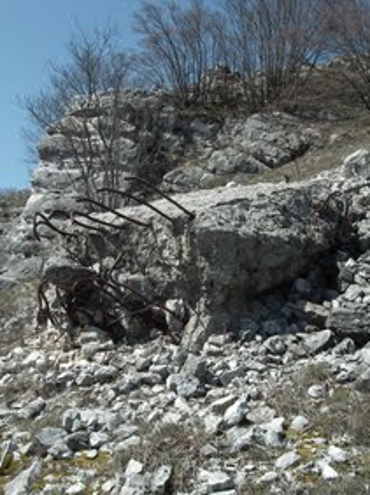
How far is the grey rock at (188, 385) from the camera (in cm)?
430.7
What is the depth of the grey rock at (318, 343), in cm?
457.8
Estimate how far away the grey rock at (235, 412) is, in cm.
375.0
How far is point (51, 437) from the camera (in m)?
3.94
